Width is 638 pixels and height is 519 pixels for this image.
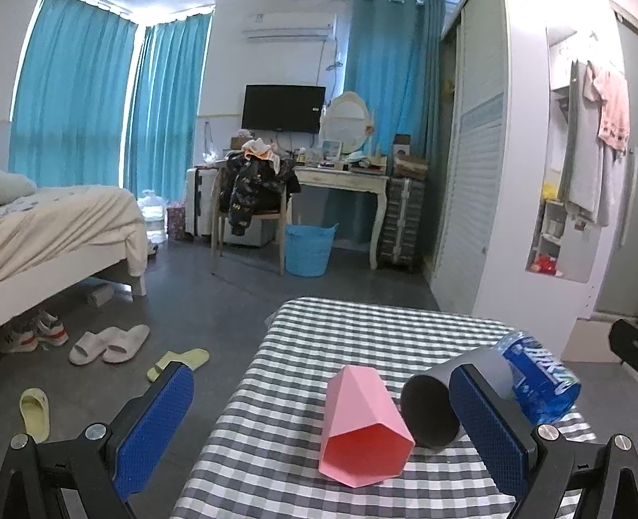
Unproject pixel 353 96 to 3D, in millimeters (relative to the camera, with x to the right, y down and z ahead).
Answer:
(296, -1402, 2429)

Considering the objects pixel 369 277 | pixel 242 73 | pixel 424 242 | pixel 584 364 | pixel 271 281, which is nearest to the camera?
pixel 584 364

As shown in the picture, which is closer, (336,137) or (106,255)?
(106,255)

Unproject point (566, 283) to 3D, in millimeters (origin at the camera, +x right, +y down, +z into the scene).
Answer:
(1118, 89, 1091)

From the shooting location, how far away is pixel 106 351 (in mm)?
985

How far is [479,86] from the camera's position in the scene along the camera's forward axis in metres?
1.334

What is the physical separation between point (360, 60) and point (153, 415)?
9.822 feet

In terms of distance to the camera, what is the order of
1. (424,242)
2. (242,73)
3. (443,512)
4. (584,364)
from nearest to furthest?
(443,512)
(584,364)
(424,242)
(242,73)

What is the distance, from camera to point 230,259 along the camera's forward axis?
226.9 cm

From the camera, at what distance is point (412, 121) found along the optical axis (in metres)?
2.469

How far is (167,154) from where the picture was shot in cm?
302.7

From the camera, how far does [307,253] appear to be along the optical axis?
2037 millimetres

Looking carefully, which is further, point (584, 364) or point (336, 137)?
point (336, 137)

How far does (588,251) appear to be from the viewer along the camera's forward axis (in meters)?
1.038

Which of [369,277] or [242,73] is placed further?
[242,73]

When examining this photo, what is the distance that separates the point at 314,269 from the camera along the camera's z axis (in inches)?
82.45

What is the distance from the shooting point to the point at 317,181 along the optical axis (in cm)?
231.4

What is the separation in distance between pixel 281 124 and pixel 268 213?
3.840 ft

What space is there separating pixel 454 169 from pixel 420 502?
1.987 metres

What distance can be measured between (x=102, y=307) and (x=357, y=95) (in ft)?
8.016

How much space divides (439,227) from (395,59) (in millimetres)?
1592

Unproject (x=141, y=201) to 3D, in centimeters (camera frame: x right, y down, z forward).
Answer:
(-154.0, -52.2, 239.7)

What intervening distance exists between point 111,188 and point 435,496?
1627 mm
